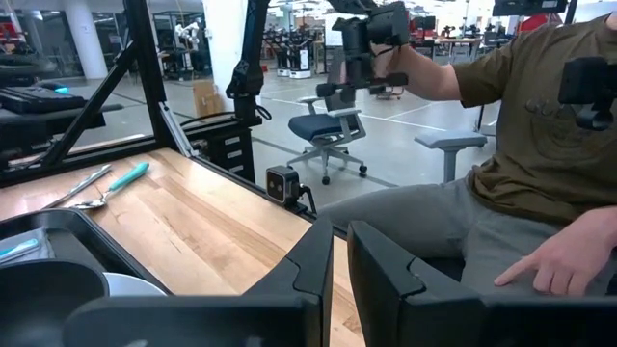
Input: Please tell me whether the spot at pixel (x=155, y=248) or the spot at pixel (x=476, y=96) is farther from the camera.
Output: the spot at pixel (x=476, y=96)
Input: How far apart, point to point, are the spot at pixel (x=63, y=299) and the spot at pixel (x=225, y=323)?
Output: ~0.285 meters
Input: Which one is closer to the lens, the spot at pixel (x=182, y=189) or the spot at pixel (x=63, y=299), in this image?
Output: the spot at pixel (x=63, y=299)
